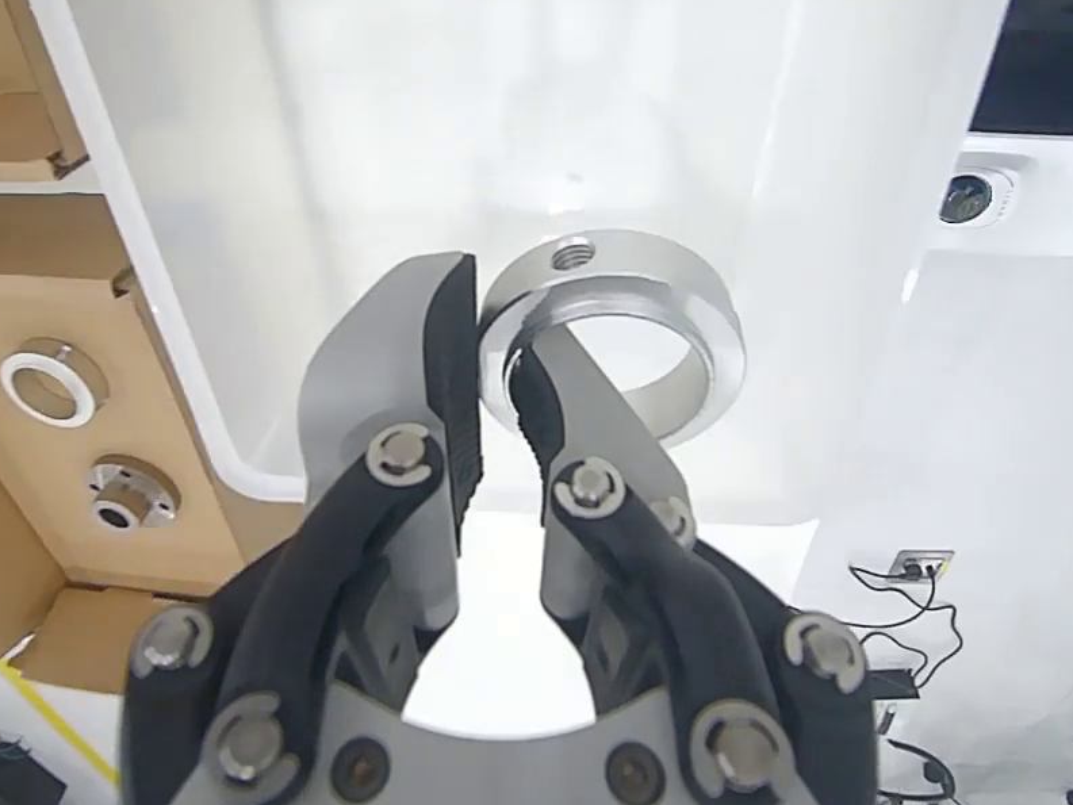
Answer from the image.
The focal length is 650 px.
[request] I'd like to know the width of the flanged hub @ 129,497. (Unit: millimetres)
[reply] 45 mm
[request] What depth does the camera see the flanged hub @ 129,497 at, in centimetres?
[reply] 36.5 cm
